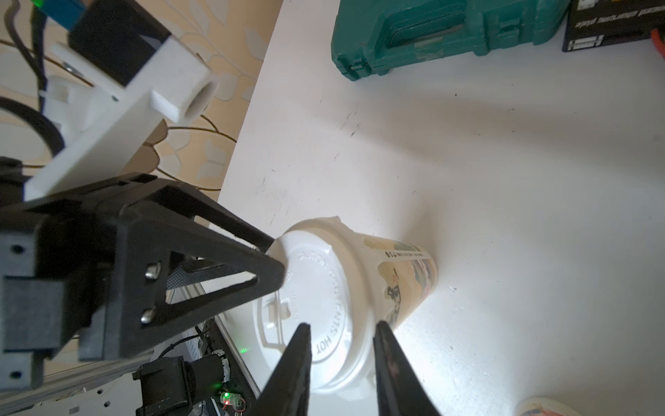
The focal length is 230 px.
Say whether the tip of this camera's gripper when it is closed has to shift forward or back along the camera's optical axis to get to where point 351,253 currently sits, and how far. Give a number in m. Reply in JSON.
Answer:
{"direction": "forward", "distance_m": 0.029}

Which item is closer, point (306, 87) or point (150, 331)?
point (150, 331)

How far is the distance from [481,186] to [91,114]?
29.0cm

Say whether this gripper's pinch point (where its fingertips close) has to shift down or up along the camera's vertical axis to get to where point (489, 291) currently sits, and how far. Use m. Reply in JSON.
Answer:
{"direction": "down", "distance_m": 0.028}

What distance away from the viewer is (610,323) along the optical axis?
178mm

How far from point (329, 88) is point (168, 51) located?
1.022 ft

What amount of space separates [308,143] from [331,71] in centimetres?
11.6

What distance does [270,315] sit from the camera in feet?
0.478

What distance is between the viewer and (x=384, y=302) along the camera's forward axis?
0.128m

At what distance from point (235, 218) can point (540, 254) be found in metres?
0.254

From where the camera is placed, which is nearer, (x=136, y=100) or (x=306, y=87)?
(x=136, y=100)

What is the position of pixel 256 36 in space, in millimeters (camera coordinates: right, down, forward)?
(-196, -374, 559)

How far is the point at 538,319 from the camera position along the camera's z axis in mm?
202

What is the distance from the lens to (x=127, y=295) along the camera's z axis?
9.3 centimetres

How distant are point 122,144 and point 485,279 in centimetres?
29.0

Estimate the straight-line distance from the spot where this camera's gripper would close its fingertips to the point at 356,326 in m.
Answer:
0.019

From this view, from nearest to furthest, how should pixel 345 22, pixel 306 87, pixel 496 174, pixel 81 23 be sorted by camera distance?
pixel 81 23 → pixel 496 174 → pixel 345 22 → pixel 306 87

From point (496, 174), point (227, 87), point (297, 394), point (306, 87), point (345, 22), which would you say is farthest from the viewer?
point (227, 87)

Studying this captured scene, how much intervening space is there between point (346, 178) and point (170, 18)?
458 millimetres

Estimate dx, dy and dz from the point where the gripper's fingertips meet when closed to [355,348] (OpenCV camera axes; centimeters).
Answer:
(0.8, 1.4, 1.7)

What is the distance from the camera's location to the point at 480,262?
232 millimetres

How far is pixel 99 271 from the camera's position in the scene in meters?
0.094

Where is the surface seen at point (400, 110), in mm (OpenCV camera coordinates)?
(82, -113, 304)

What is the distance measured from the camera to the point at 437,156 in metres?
0.269

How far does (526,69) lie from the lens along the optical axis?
0.230 meters

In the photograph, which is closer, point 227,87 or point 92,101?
point 92,101

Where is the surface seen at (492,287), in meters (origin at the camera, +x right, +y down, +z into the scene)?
(0.148, 0.075, 0.223)
